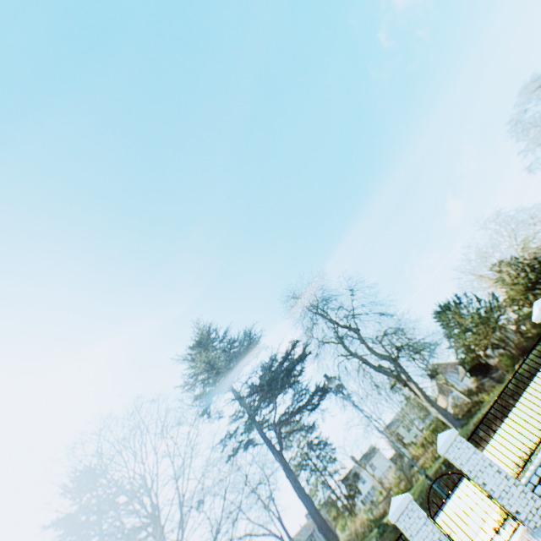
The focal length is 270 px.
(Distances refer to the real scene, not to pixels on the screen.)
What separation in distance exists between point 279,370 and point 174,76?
70009mm

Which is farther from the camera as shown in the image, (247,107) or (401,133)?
(247,107)

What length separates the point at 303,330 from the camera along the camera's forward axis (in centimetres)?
6712

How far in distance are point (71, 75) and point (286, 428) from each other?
85780 mm

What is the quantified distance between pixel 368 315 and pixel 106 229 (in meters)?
64.9

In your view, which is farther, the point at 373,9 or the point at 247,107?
the point at 247,107

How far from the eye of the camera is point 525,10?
138ft

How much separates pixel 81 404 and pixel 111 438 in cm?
943

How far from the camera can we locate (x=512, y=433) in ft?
67.5

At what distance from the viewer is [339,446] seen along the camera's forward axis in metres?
57.3

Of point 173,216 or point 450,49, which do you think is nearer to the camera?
point 450,49

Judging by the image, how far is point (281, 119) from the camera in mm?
62438

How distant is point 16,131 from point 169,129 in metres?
28.3

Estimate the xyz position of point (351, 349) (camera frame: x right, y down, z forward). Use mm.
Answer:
(18979, 18581, 63594)

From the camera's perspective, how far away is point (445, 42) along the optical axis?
159 ft

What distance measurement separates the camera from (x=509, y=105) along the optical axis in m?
47.4

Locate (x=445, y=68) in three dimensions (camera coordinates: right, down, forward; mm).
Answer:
(32407, -37586, 50219)

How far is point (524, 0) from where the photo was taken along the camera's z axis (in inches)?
1640

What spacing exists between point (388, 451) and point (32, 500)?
66636 millimetres

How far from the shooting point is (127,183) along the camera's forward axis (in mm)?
63375

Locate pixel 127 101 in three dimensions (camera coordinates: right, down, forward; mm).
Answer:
(-30672, -36282, 57906)
